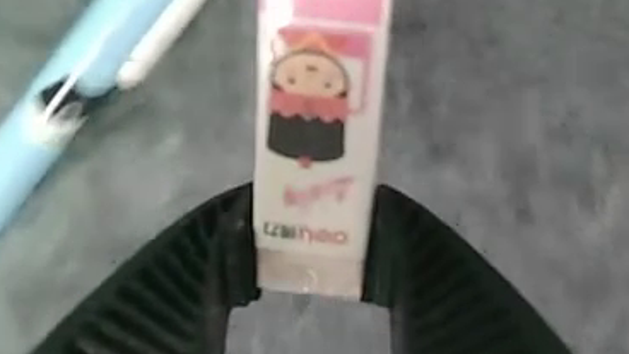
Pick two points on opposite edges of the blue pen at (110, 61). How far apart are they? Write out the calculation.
Actual size ≈ 1.4 cm
Opposite edges: (70, 32), (138, 82)
Apparent size = √((138 - 70)² + (82 - 32)²) = 84 px
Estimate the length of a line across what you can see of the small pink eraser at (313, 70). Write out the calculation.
Actual size ≈ 1.8 cm
Opposite edges: (259, 65), (383, 77)
Apparent size = √((383 - 259)² + (77 - 65)²) = 125 px
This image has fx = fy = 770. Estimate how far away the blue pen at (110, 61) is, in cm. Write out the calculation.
Distance = focal length · actual size / apparent size = 770 · 1.4 / 84 = 12.8 cm
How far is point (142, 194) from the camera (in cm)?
15.0
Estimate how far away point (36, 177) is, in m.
0.14
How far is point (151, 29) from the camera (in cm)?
13.1
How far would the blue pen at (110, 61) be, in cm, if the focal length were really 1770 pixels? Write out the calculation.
Distance = focal length · actual size / apparent size = 1770 · 1.4 / 84 = 29.5 cm
